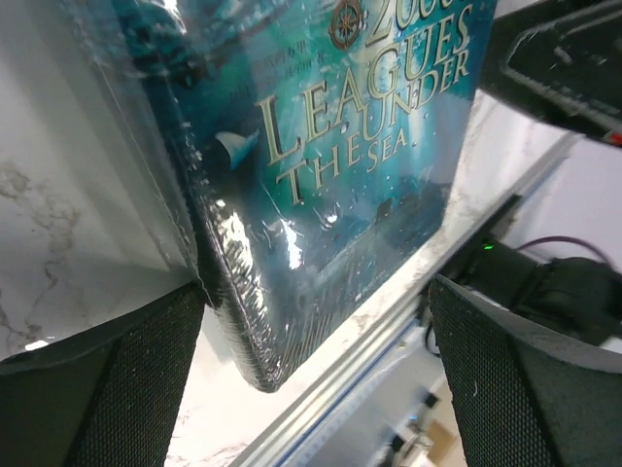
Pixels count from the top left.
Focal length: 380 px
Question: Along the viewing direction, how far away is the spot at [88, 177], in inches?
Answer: around 3.9 in

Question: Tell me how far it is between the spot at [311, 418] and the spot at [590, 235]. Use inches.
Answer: around 23.4 in

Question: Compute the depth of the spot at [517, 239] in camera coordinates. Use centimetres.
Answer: around 64.1 cm

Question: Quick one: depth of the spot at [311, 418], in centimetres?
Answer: around 33.4 cm

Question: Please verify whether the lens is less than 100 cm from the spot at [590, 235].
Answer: yes

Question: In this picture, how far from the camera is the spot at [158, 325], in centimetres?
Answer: around 10.8 cm

